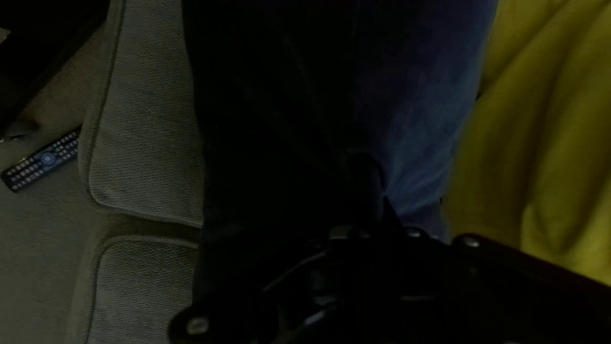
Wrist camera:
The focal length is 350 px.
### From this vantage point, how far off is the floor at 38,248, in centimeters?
Estimated at 77.9 cm.

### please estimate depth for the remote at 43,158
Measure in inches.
Roughly 28.6 in.

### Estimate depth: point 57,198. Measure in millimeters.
Around 766 mm.

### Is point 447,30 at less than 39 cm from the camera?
yes

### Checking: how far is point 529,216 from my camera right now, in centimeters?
Looks like 27.8 cm.

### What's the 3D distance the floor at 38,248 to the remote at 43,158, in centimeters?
About 21.0 cm.

